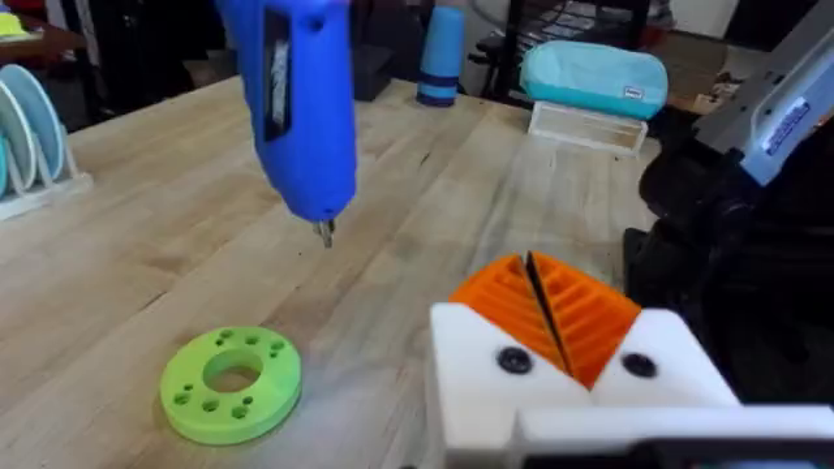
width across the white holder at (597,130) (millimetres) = 55
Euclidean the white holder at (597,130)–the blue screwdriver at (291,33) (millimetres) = 725
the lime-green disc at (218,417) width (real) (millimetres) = 88
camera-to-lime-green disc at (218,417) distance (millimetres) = 293
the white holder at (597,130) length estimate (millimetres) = 185
